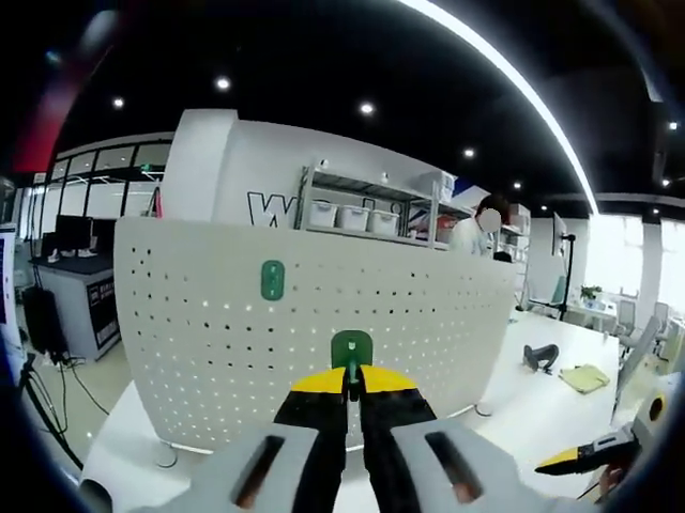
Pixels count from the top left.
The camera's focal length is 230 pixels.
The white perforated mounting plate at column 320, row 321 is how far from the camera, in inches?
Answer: 10.3 in
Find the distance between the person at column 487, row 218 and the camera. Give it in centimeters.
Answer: 137.8 cm
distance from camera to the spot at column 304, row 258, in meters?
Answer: 0.246 m
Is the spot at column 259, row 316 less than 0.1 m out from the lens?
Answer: no
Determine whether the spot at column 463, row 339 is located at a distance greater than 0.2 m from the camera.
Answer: yes
